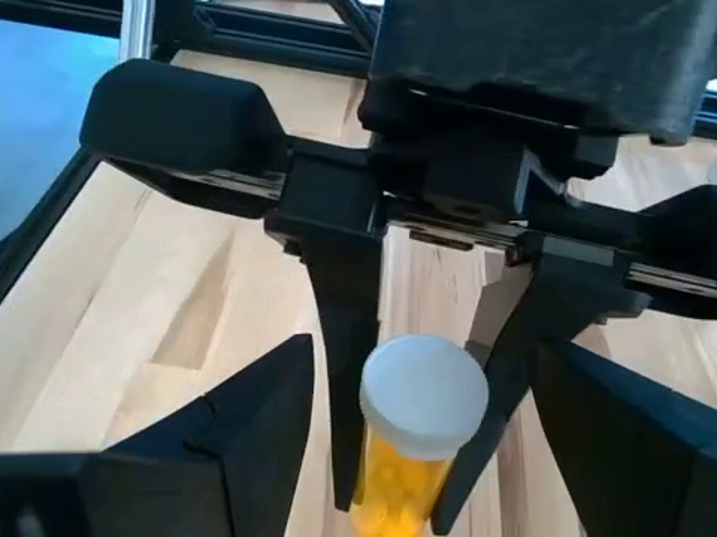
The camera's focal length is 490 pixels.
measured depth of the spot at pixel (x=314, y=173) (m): 0.11
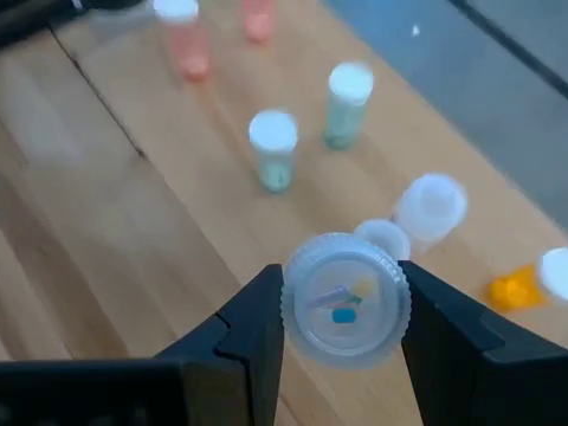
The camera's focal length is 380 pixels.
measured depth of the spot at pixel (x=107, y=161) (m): 0.44
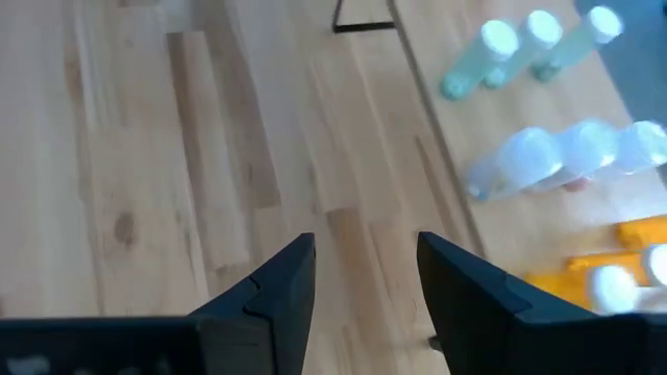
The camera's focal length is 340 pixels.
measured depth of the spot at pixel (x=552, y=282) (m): 0.22
